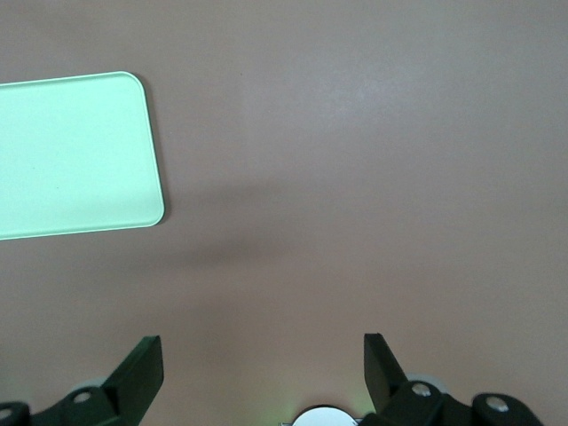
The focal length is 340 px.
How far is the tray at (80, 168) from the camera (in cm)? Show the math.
Actual size ≈ 26.9 cm
Opposite edges: (67, 77), (83, 232)
Apparent size = √((83 − 67)² + (232 − 77)²) = 156 px
Depth = focal length × actual size ÷ apparent size = 340 × 26.9 ÷ 156 = 58.6 cm
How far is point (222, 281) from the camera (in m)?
0.649
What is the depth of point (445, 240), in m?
0.621
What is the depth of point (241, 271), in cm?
64.3
